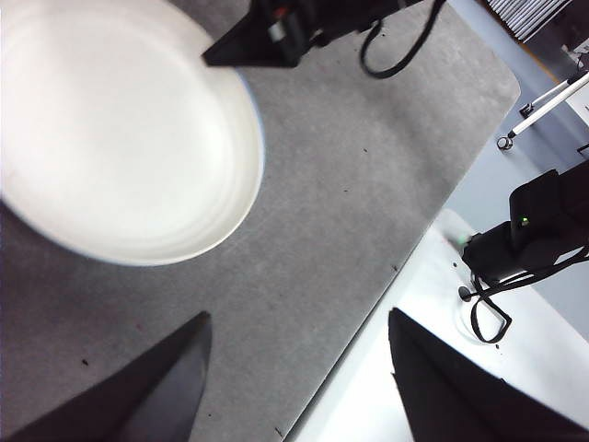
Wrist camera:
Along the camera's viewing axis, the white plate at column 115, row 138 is 31 centimeters out.
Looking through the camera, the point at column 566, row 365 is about 55 centimeters away.
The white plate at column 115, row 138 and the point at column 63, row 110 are 4 centimeters apart.
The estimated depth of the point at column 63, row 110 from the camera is 29 centimeters.
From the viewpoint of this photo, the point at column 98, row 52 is 31 centimeters away.
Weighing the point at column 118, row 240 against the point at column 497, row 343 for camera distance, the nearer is the point at column 118, row 240.
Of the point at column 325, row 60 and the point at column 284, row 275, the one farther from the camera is the point at column 325, row 60.
